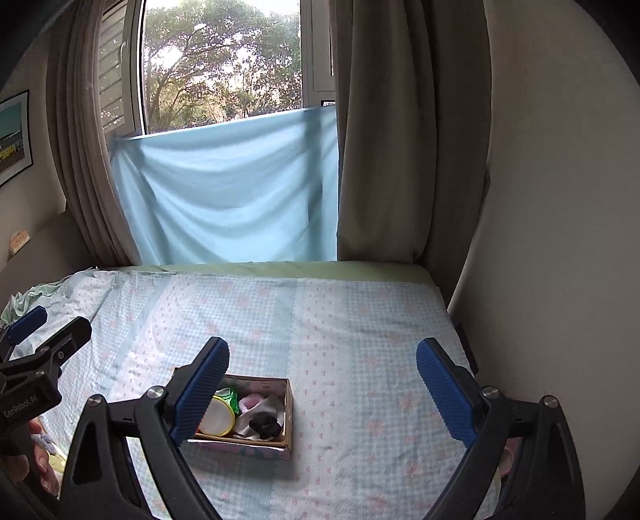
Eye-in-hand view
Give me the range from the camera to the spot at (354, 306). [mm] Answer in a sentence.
I'd estimate 819 mm.
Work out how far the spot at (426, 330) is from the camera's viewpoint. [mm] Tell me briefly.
715 mm or so.
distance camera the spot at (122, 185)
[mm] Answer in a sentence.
Its depth is about 1001 mm.
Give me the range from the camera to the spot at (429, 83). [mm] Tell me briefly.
Roughly 566 mm.
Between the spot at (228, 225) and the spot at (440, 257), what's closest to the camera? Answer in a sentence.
The spot at (440, 257) is in front.
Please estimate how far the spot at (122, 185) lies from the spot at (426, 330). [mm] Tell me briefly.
Just about 1636 mm.
